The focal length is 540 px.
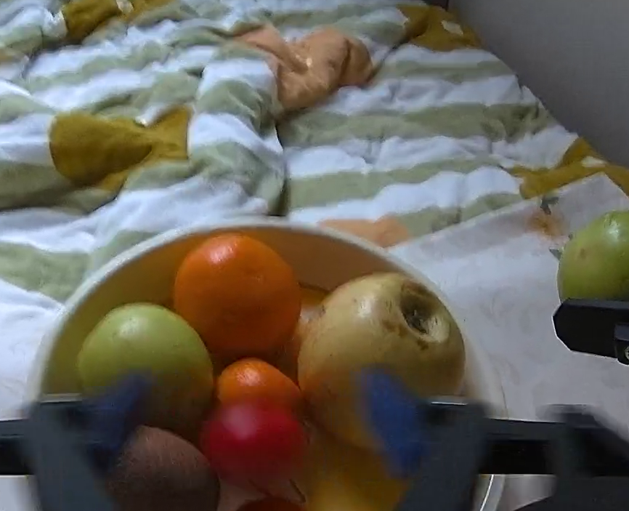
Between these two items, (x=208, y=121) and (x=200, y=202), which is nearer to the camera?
(x=200, y=202)

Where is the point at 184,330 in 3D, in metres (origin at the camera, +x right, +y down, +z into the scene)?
(-0.049, 0.029, 0.202)

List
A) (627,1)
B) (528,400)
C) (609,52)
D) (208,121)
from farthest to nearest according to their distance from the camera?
(609,52), (627,1), (208,121), (528,400)

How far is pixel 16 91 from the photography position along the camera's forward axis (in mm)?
624

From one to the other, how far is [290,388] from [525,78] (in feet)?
3.49

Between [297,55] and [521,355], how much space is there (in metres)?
0.65

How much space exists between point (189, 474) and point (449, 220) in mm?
442

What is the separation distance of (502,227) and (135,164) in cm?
40.5

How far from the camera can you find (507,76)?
32.96 inches

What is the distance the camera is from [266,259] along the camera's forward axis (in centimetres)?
23.6

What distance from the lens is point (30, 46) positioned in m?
0.78

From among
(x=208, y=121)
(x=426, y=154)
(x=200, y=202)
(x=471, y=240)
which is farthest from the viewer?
(x=426, y=154)

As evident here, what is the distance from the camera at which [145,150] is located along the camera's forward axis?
0.58m

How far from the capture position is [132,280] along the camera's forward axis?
9.52 inches

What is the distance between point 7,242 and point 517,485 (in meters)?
0.52

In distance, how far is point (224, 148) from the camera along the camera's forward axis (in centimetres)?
55.1

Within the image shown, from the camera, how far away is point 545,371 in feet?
0.90

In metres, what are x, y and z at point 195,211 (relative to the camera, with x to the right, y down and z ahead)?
(-0.108, -0.040, 0.486)

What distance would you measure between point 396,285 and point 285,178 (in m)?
0.46

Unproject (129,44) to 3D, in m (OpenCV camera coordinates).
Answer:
(-0.299, -0.350, 0.813)

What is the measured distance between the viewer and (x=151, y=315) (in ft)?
0.66

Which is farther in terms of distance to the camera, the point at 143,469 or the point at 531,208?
the point at 531,208
